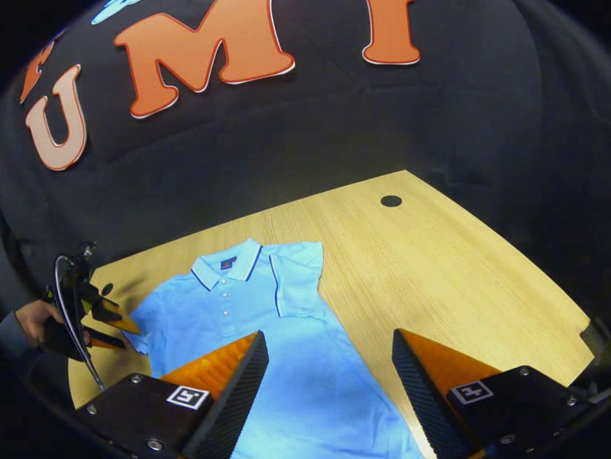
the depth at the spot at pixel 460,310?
30.3cm
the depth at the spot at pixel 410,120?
53.9cm
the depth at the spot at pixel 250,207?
63.6cm
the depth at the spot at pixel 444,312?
31.0cm
